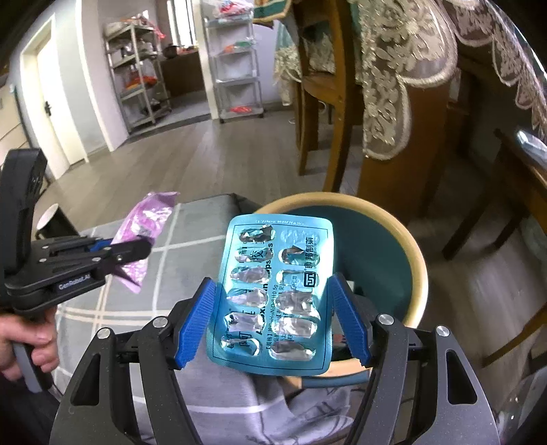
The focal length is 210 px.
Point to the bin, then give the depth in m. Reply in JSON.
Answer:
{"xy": [393, 260], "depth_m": 0.269}

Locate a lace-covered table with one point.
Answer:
(427, 68)

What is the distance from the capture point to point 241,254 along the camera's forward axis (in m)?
0.126

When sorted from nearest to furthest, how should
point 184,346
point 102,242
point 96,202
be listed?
point 184,346 < point 102,242 < point 96,202

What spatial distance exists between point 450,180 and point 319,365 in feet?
3.699

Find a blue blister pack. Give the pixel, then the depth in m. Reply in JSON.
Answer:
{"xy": [274, 291], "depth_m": 0.111}

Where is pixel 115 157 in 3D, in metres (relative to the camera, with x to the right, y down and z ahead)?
(-1.380, -0.593, 1.372)

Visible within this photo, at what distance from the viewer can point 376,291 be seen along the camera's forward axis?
323 millimetres

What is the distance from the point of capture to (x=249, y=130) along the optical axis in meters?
1.244

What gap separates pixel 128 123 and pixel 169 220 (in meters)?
2.283

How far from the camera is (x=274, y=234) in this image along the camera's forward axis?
5.12 inches

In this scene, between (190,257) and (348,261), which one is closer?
(190,257)

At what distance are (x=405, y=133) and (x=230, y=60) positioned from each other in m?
1.572

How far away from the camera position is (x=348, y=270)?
1.284 feet

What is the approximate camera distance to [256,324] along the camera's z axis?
102 mm

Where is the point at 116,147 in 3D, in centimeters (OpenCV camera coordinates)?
(-161.1, -80.3, 159.5)

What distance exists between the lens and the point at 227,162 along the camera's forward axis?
0.969 m

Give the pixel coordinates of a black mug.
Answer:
(51,219)

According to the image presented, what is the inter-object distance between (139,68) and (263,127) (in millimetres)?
1592

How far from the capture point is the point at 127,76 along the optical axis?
1.525 m

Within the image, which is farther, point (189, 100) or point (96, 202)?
point (189, 100)
